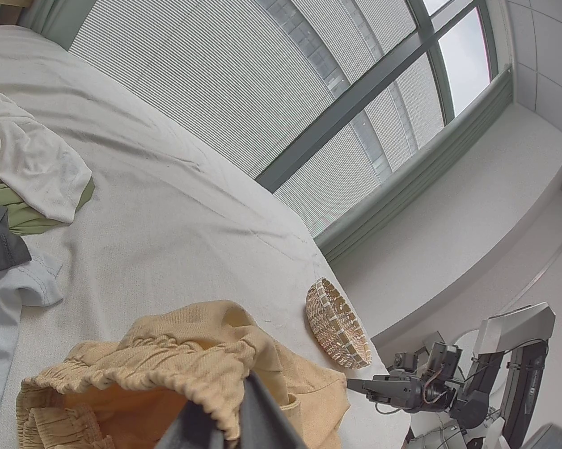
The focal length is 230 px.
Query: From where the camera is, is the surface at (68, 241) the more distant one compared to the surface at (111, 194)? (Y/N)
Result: N
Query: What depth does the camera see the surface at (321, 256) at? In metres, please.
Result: 1.43 m
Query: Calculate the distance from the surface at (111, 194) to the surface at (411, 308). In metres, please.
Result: 2.08 m
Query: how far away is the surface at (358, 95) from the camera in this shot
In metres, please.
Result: 1.38 m
